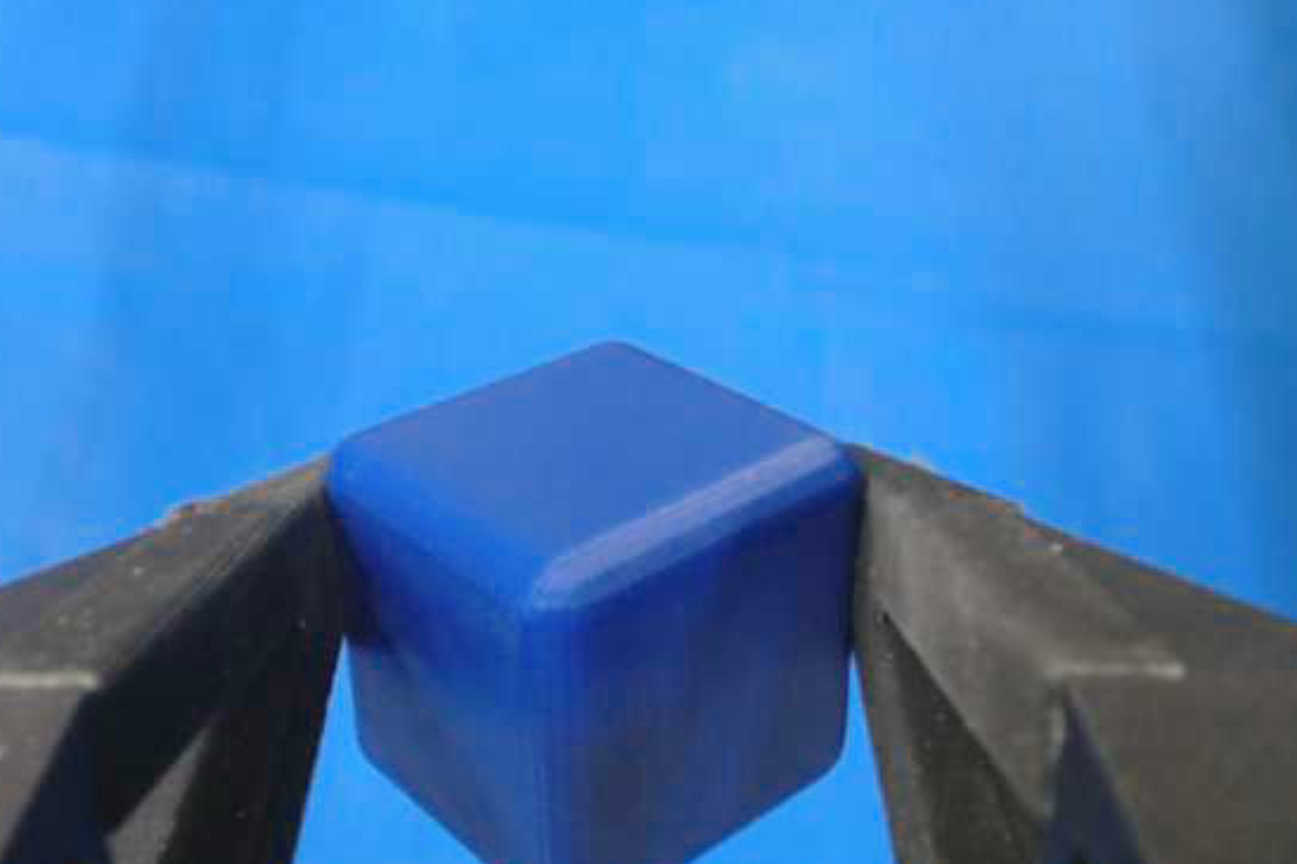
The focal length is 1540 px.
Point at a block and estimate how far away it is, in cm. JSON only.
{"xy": [588, 621], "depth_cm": 13.0}
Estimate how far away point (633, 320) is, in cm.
51.3
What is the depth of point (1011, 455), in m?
0.501
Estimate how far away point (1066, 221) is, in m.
0.556
